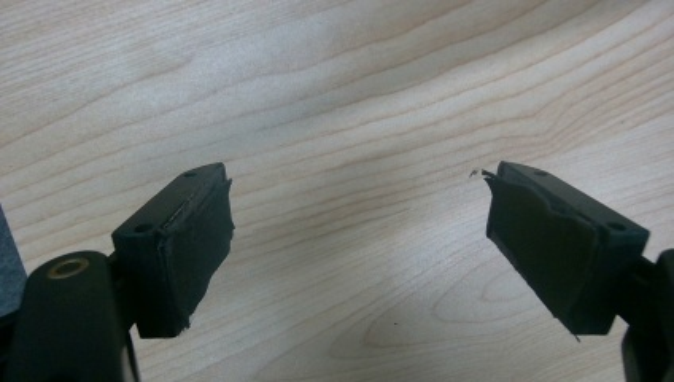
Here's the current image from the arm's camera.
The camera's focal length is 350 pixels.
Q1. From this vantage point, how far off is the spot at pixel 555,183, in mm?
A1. Depth: 84 millimetres.

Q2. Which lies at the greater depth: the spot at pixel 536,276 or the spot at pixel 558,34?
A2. It would be the spot at pixel 558,34.

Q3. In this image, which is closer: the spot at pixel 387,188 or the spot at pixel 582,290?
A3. It looks like the spot at pixel 582,290 is nearer.

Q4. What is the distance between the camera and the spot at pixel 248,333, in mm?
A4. Around 137 millimetres.

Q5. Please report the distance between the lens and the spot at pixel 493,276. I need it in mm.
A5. Its depth is about 140 millimetres.

